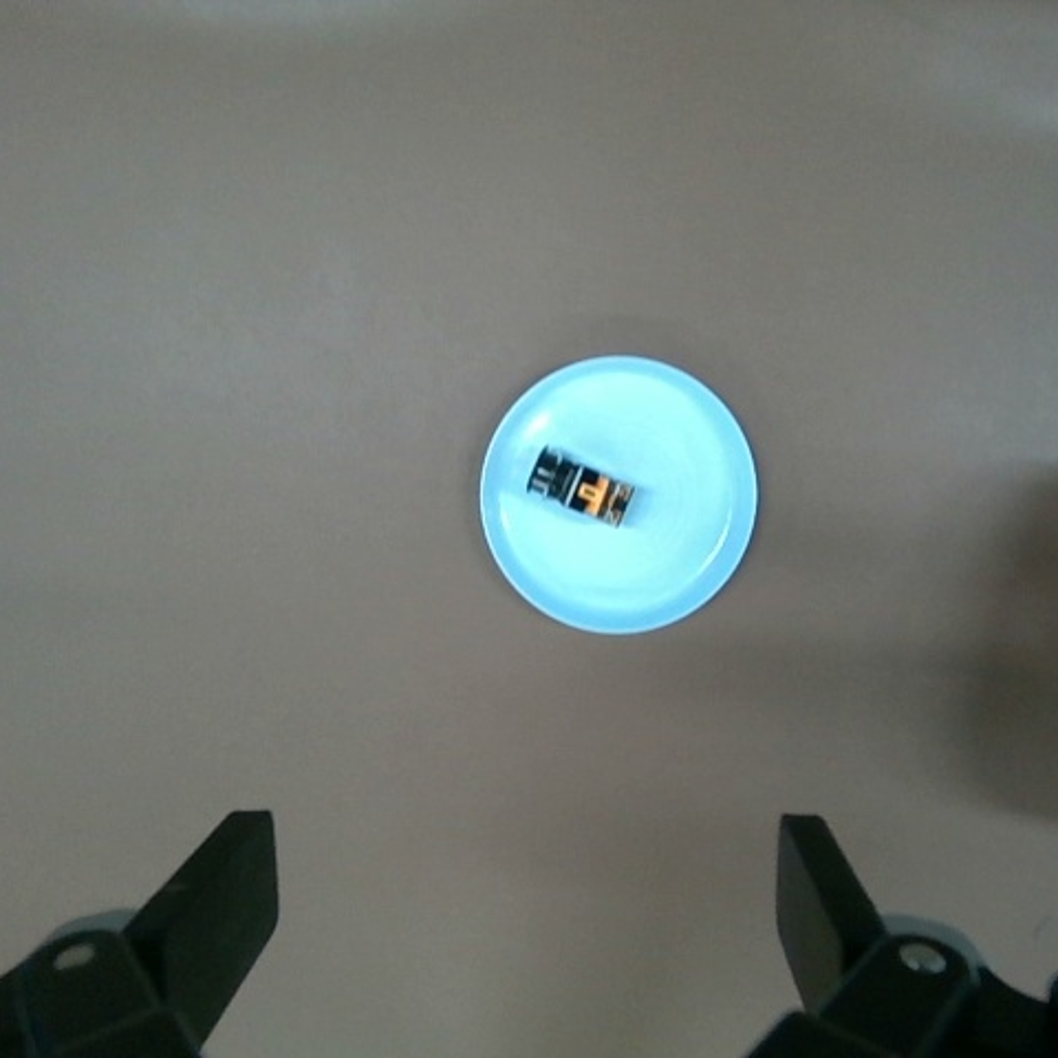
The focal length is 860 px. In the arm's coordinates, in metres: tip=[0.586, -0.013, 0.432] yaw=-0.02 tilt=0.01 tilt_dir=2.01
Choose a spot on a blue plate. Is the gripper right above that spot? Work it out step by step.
Blue plate: pixel (629, 417)
Spot straight below the gripper: (570, 580)
Gap right in the image ≈ 0.043 m
Gap up in the image ≈ 0.111 m
Image right, in the arm's axes = (cos(yaw), sin(yaw)) = (cos(-0.02), sin(-0.02)) = (1.000, -0.020)
Image up, in the arm's axes = (-sin(yaw), cos(yaw)) = (0.020, 1.000)
Move = gap right × image right + gap up × image up = 0.043 × (1.000, -0.020) + 0.111 × (0.020, 1.000) = (0.045, 0.110) m
Goal = tip + move = (0.586, -0.013) + (0.045, 0.110) = (0.631, 0.097) m
Distance to move = √(0.045² + 0.110²) = 0.119 m
Lined up (within 0.02 m)? 0.119 ≥ 0.02, so no
